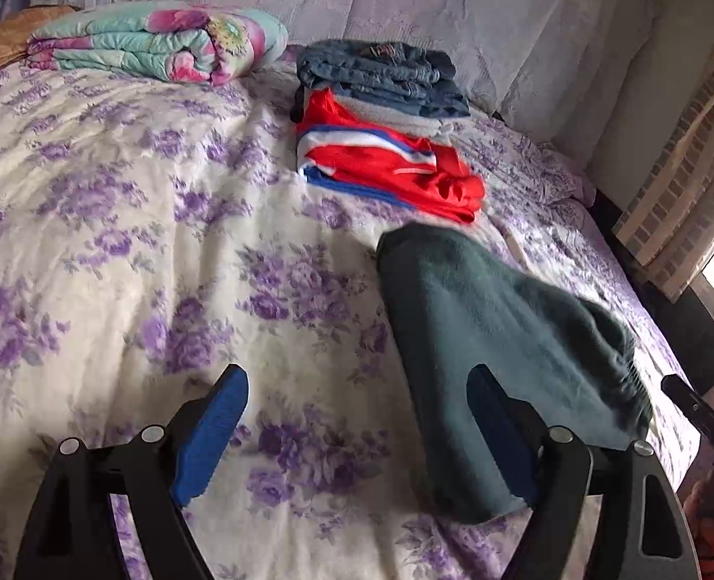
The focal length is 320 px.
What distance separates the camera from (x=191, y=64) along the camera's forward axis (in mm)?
305

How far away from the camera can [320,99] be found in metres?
0.34

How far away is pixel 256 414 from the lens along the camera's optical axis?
0.12 m

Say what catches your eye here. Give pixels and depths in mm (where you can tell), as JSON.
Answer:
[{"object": "rolled floral blanket", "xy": [160, 44], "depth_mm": 283}, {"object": "dark green pants", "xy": [485, 340], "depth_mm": 162}, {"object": "headboard", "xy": [412, 0]}, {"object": "purple-flowered bedspread", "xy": [97, 235], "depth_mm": 120}]

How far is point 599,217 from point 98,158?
3.602 ft

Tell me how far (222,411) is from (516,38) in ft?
3.18

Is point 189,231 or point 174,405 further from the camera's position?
point 189,231

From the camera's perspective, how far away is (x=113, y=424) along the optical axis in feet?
0.28

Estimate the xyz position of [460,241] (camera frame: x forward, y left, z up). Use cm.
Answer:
(19.4, -6.5, 3.0)

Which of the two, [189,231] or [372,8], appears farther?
[372,8]

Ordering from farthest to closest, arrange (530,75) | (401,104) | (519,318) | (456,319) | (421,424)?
(530,75), (401,104), (519,318), (456,319), (421,424)

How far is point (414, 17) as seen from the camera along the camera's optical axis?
57.1cm

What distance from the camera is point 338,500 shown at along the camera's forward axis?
103mm

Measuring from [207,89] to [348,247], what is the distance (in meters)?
0.30

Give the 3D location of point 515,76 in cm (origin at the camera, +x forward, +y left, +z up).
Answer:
(65.0, -42.9, 57.6)

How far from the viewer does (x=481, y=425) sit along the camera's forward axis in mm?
97

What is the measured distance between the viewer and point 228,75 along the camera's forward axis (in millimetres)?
347

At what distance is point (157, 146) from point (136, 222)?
3.60 inches
